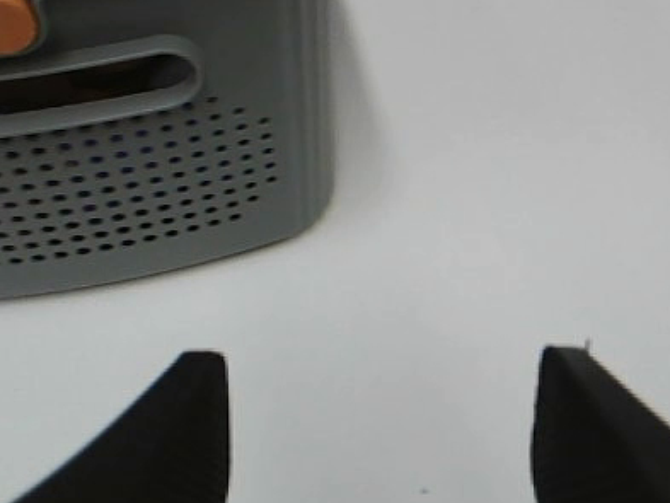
please estimate depth for the grey basket located at [94, 181]
Answer in a sentence.

The z-distance from the camera to the grey basket located at [94, 181] is 37.5 centimetres.

How far is the spot at [155, 48] from where the picture was taken? Answer in a sentence.

Measured from the camera, the spot at [155, 48] is 31.5 centimetres away.

Estimate the distance from the camera to the spot at [420, 420]. Answer in a sentence.

The depth of the spot at [420, 420] is 39.5 centimetres.

For the spot at [31, 437] and the spot at [345, 67], whose distance to the camera is larger? Answer in a sentence.

Of the spot at [31, 437] and the spot at [345, 67], the more remote from the camera is the spot at [345, 67].

Calculate the distance from the grey basket located at [94, 181] to the spot at [345, 67]. Answer in a sentence.

distance from the grey basket located at [94, 181] to the spot at [345, 67] is roughly 22.2 centimetres

What's the distance from my viewpoint to the spot at [109, 493]? Answer in a sentence.

The camera is separated from the spot at [109, 493] by 8.3 centimetres.

Is the spot at [454, 34] less than 20 centimetres away from where the picture was taken? Answer yes or no.

no

